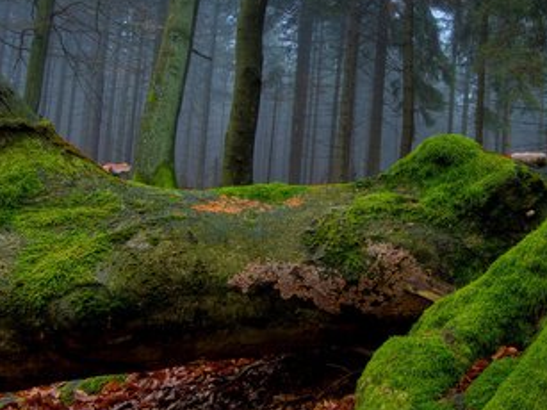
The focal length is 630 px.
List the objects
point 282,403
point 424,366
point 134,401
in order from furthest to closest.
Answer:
point 134,401, point 282,403, point 424,366

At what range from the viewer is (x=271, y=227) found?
4002 mm

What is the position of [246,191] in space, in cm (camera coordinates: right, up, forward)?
(-15, 10, 459)

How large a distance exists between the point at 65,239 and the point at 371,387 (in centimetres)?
190

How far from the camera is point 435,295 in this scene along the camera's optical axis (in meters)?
3.75

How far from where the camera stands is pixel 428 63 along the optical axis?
19.6 metres

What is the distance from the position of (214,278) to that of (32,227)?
104 centimetres

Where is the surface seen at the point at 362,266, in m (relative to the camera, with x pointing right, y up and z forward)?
(0.57, -0.38, 3.87)

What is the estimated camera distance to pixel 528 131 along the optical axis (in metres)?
46.9

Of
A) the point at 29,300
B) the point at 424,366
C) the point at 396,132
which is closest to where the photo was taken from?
the point at 424,366

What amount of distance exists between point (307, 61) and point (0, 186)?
22.0m

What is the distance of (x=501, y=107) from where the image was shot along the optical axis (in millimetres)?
18666

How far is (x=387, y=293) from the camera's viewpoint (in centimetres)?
383

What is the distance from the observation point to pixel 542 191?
13.7 feet

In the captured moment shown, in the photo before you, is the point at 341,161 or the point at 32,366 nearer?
the point at 32,366

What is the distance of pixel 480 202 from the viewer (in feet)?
13.4

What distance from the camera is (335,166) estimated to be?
19.4 meters

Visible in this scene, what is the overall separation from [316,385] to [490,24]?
17.6 m

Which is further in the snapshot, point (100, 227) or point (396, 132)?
point (396, 132)

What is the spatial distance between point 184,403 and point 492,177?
2.66 metres

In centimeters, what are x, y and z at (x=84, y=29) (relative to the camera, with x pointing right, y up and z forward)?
(-477, 465, 1781)

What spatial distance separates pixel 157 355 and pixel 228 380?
1.28 m

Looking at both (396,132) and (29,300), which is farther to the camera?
(396,132)
